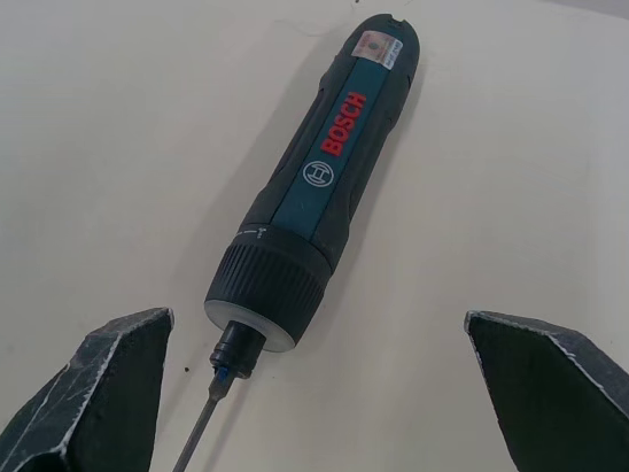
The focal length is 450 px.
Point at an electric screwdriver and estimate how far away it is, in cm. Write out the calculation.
Location: (284, 253)
Edges: (227, 248), (321, 295)
Apparent span = √((321 − 227)² + (295 − 248)²) = 105 px
Actual span ≈ 3.7 cm
Depth = focal length × actual span / apparent span = 450 × 3.7 / 105 = 15.9 cm
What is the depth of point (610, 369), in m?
0.068
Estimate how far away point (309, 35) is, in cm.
22.9
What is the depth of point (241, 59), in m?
0.221
